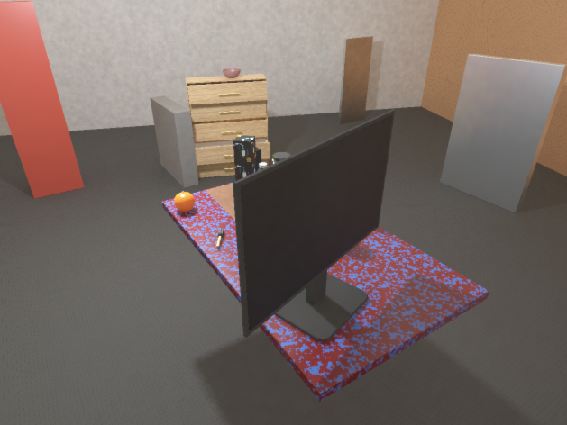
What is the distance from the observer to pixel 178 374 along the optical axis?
1.63 meters

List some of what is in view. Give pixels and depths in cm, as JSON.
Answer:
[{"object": "box", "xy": [244, 156], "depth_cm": 156.6}, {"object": "monitor", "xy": [309, 229], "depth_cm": 84.3}]

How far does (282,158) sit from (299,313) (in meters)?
0.78

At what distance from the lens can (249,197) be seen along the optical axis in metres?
0.65

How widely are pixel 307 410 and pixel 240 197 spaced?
3.869 ft

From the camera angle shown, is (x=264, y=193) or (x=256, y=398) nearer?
(x=264, y=193)

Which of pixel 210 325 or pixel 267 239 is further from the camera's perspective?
pixel 210 325

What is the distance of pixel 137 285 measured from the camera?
2.12 meters

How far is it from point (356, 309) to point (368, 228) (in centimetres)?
23.2

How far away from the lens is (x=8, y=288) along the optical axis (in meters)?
2.09

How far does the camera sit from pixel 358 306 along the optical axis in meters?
1.01

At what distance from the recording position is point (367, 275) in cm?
113.0

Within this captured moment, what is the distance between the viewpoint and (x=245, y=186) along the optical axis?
0.63 meters

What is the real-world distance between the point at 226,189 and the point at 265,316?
88.8cm

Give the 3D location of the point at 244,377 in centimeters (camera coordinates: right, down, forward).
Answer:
(-16.3, 69.1, 161.9)

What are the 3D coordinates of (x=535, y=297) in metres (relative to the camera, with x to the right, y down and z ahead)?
(1.300, 0.439, 2.068)

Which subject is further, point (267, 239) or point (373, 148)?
point (373, 148)

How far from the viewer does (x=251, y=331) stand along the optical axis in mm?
791
